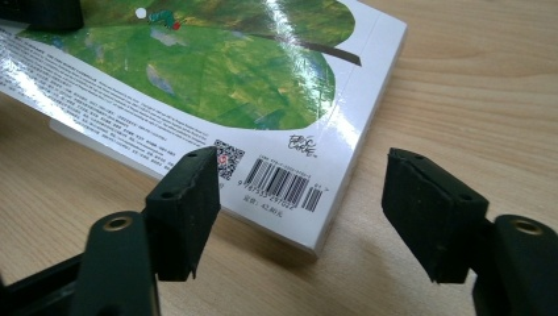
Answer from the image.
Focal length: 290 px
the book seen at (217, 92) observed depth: 133 mm
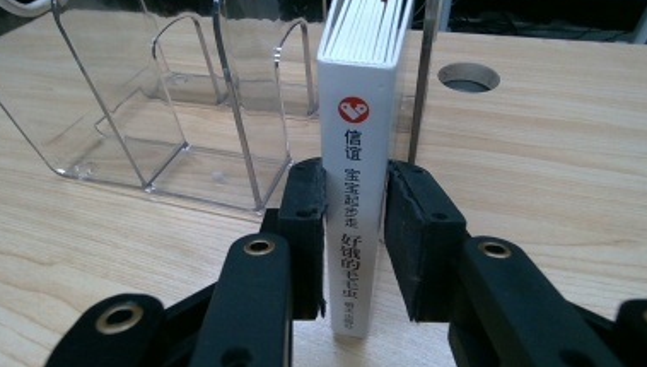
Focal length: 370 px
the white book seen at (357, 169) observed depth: 89 mm
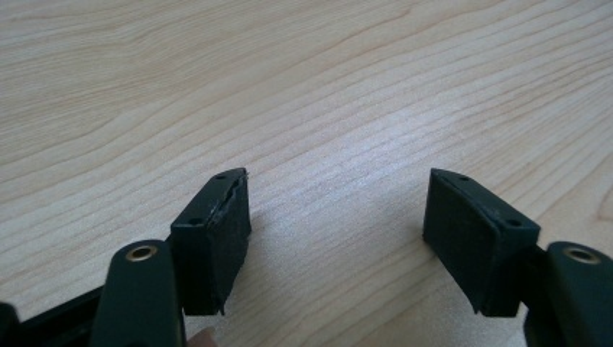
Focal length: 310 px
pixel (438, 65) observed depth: 148 mm
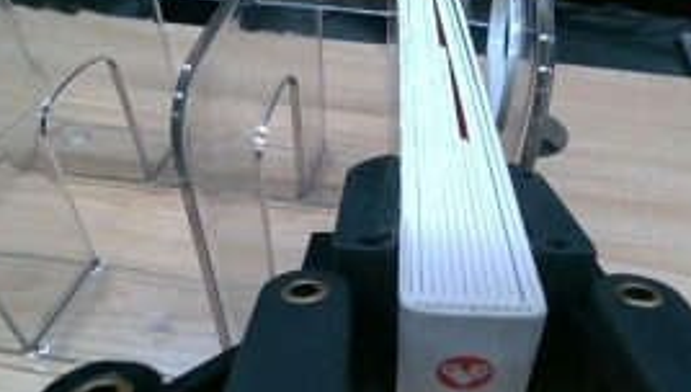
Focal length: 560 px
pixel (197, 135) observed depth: 141 mm
